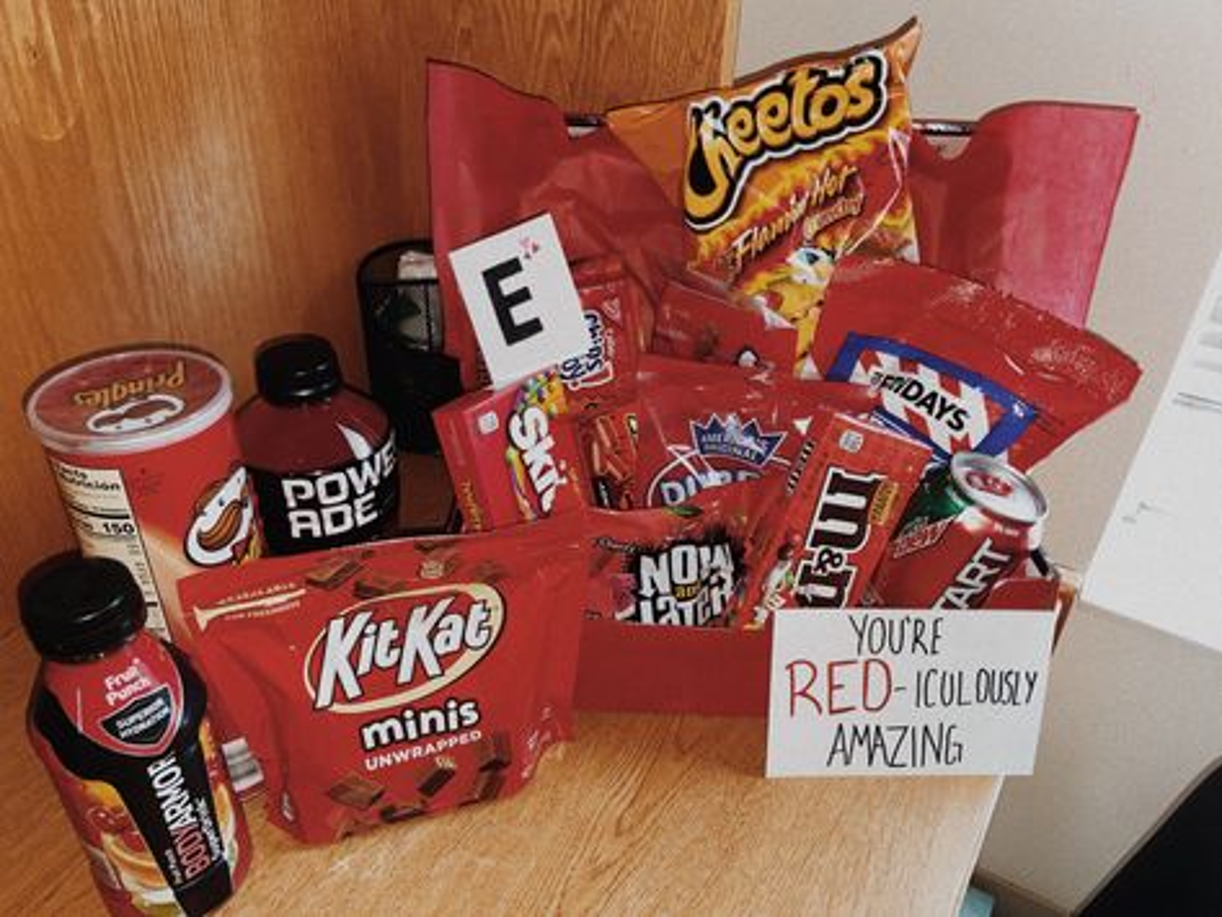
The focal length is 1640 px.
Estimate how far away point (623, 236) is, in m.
0.88
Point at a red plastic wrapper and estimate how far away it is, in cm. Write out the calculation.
Position in the image: (399, 672)
Opposite edges: (228, 709), (579, 626)
Size in pixels = sqrt((579 - 228)^2 + (709 - 626)^2) = 361 px
Physical size ≈ 16.3 cm
Depth = focal length * physical size / size in pixels = 1640 * 16.3 / 361 = 74.0 cm
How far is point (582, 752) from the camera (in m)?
0.81
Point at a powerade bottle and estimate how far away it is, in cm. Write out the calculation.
Position in the image: (316, 450)
Opposite edges: (285, 339), (344, 543)
Size in pixels = sqrt((344 - 285)^2 + (543 - 339)^2) = 212 px
Physical size ≈ 10.3 cm
Depth = focal length * physical size / size in pixels = 1640 * 10.3 / 212 = 79.7 cm
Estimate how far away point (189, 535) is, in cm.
73.8
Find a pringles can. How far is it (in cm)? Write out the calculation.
Position in the image: (148, 466)
Opposite edges: (99, 355), (187, 636)
Size in pixels = sqrt((187 - 99)^2 + (636 - 355)^2) = 294 px
Physical size ≈ 13.1 cm
Depth = focal length * physical size / size in pixels = 1640 * 13.1 / 294 = 73.1 cm
